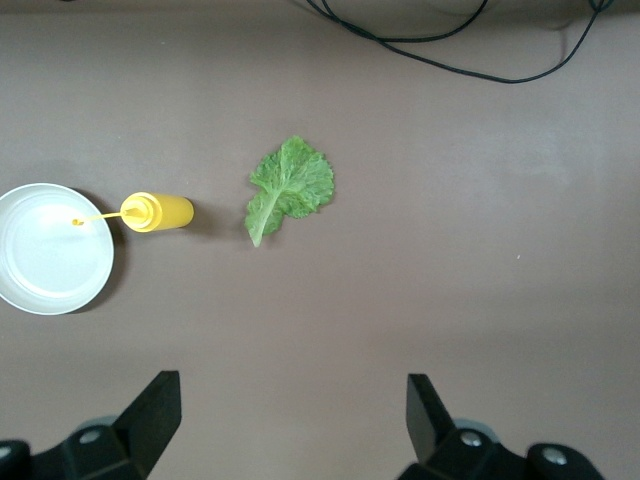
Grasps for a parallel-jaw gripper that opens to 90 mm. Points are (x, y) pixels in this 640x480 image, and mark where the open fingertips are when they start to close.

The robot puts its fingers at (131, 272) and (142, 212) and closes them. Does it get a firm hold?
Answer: No

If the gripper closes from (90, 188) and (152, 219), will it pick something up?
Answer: No

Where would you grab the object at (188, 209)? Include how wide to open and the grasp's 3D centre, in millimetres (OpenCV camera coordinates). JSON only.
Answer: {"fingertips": [[148, 185], [149, 239]], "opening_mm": 66, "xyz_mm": [-215, -36, 477]}

